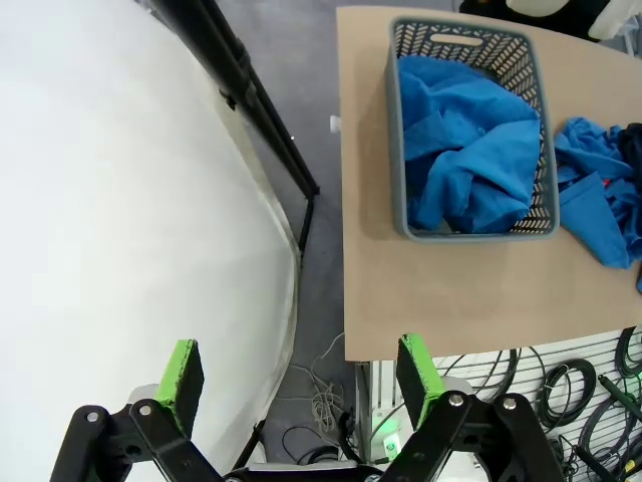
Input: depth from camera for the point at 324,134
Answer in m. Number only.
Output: 1.41
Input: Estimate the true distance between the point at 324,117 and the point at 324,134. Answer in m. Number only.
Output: 0.07
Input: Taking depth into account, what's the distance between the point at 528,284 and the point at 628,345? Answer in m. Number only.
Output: 0.50
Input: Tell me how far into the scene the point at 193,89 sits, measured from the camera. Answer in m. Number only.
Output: 1.16
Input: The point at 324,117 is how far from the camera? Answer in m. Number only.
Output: 1.41
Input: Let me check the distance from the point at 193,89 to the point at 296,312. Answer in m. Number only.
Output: 0.92
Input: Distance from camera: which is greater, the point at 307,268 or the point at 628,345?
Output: point at 307,268
